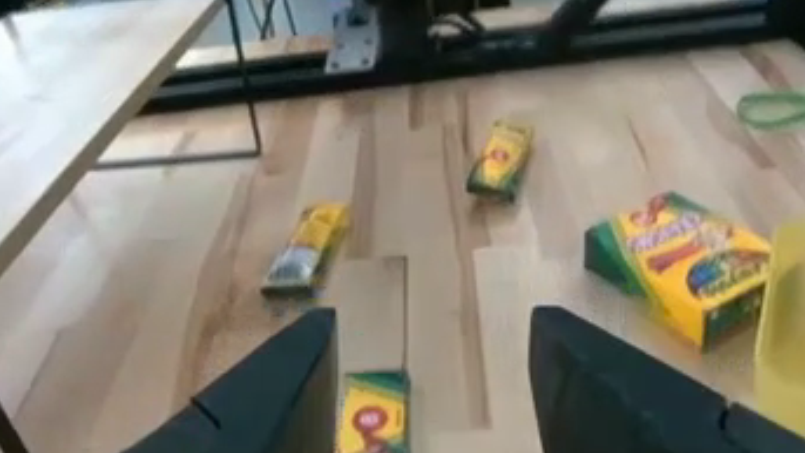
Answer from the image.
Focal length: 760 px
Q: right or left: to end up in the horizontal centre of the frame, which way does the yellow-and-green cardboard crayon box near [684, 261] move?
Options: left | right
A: left
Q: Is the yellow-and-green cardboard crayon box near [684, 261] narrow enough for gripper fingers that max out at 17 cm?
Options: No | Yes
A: Yes
